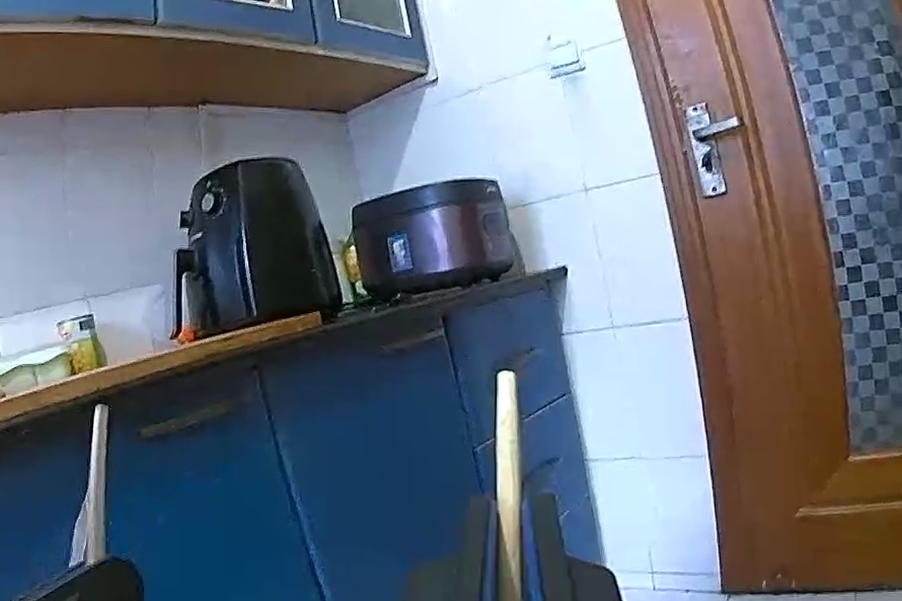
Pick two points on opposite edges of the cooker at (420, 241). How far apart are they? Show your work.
Actual size ≈ 30.6 cm
Opposite edges: (357, 256), (508, 221)
Size in the image = √((508 - 357)² + (256 - 221)²) = 155 px
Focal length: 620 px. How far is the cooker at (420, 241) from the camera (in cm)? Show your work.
Depth = focal length · actual size / size in the image = 620 · 30.6 / 155 = 122.4 cm
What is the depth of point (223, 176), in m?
0.904
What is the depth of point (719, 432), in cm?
121.4
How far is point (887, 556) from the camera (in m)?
1.069
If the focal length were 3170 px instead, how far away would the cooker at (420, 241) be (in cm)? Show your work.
Depth = focal length · actual size / size in the image = 3170 · 30.6 / 155 = 625.8 cm
